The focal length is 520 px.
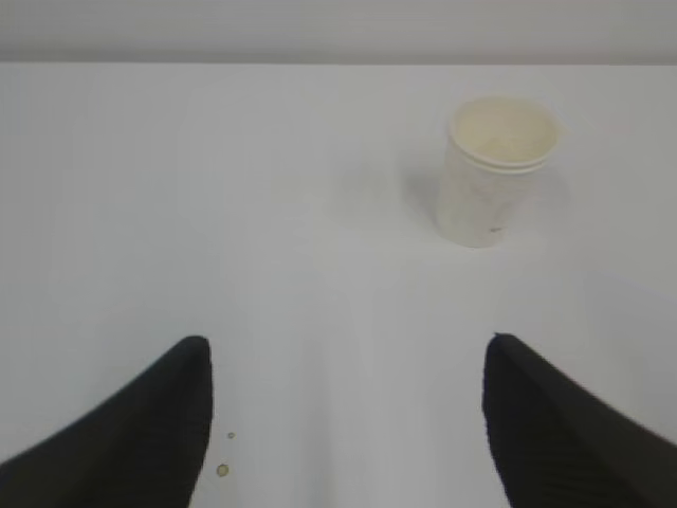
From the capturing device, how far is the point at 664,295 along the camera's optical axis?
361mm

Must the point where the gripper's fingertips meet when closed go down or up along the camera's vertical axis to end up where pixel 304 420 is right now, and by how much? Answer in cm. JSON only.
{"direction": "down", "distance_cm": 7.0}

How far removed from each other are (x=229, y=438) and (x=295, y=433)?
36 mm

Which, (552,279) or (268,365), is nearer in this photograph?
(268,365)

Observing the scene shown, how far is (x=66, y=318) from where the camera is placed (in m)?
0.327

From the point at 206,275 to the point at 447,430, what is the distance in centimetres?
18.2

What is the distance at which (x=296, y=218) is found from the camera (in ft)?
1.288

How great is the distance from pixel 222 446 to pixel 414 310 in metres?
0.143

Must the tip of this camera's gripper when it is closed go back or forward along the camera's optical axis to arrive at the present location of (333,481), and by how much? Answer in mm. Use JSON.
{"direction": "forward", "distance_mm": 150}

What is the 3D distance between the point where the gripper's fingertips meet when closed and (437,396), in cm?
20.1

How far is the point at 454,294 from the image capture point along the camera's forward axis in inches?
13.89

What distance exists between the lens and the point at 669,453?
2.85 inches

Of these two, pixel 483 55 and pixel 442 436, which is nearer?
pixel 442 436

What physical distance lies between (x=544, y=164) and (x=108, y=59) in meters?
0.449

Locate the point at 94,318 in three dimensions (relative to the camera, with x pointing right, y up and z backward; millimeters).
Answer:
(-153, -50, -328)

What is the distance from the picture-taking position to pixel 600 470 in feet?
0.231

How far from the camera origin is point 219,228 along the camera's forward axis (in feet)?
1.254

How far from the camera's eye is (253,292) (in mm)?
346

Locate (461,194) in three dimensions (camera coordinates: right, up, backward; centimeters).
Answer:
(8.2, 2.9, -34.6)

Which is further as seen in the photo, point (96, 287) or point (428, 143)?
point (428, 143)

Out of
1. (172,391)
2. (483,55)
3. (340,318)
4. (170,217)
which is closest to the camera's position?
(172,391)

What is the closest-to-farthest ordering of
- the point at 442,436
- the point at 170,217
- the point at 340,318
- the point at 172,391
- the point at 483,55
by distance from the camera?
the point at 172,391 → the point at 442,436 → the point at 340,318 → the point at 170,217 → the point at 483,55

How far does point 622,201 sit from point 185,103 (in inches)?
15.21

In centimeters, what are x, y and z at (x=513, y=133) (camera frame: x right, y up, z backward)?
(12.2, 7.2, -36.6)

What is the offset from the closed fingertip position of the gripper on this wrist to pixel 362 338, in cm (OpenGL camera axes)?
(1.2, -3.2, -20.7)

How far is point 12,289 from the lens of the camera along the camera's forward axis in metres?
0.339

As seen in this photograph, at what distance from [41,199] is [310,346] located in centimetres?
23.7
